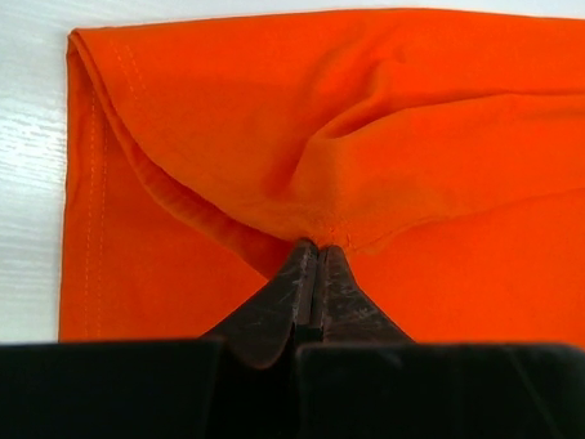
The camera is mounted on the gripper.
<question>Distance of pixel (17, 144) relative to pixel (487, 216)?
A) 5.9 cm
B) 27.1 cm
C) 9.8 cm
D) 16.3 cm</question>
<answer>B</answer>
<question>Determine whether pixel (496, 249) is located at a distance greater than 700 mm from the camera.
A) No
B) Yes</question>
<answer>A</answer>
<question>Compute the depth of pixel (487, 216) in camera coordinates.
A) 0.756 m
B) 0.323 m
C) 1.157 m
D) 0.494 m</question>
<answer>B</answer>
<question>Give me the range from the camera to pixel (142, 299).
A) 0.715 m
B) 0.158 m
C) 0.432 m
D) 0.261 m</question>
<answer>D</answer>
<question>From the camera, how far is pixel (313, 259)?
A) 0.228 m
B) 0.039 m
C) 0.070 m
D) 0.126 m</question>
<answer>D</answer>
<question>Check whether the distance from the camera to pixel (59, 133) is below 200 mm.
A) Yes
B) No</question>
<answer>B</answer>
